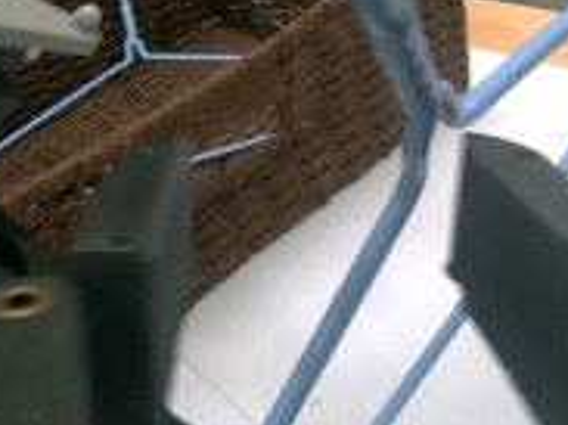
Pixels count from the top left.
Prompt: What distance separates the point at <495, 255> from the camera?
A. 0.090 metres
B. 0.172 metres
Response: A. 0.090 metres

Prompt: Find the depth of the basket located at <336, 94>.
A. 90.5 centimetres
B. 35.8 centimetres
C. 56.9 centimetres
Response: B. 35.8 centimetres

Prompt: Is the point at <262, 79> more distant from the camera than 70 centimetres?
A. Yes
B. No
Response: B. No

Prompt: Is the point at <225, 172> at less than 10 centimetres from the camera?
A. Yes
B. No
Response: B. No

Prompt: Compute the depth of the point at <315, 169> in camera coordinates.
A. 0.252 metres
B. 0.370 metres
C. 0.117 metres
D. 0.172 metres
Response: B. 0.370 metres

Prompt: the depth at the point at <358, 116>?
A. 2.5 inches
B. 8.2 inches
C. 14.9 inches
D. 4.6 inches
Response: C. 14.9 inches

